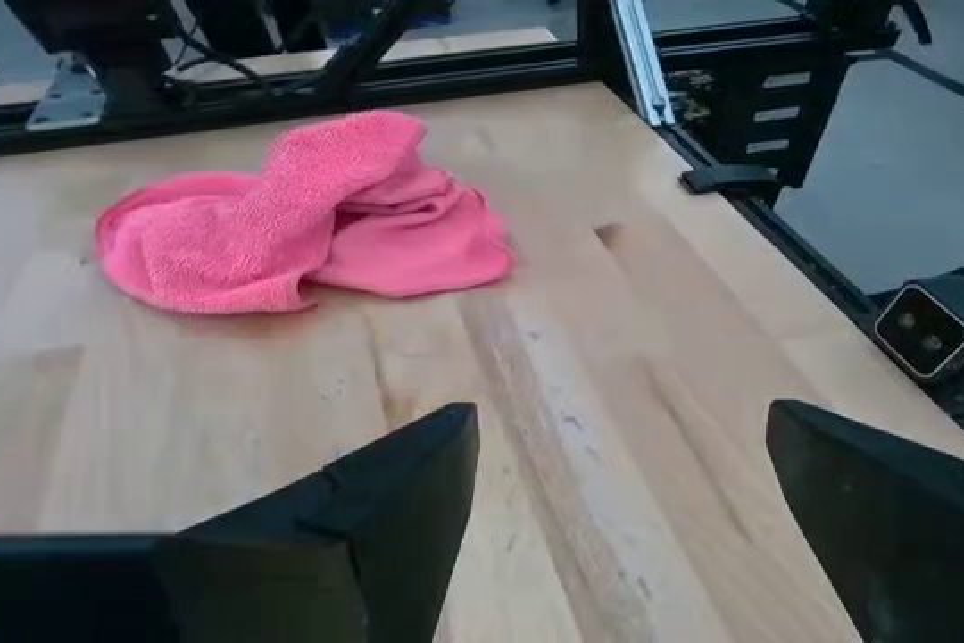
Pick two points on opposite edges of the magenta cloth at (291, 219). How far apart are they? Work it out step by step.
Actual size ≈ 23.9 cm
Edge pixels: (96, 249), (474, 191)
Size in pixels = √((474 - 96)² + (249 - 191)²) = 382 px
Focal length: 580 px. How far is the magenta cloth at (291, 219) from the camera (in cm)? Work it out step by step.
Depth = focal length × actual size / size in pixels = 580 × 23.9 / 382 = 36.3 cm
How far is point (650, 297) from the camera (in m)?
0.33
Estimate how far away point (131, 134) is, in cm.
45.5
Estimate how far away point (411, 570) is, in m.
0.07
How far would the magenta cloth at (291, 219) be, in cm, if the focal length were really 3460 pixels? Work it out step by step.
Depth = focal length × actual size / size in pixels = 3460 × 23.9 / 382 = 216.5 cm
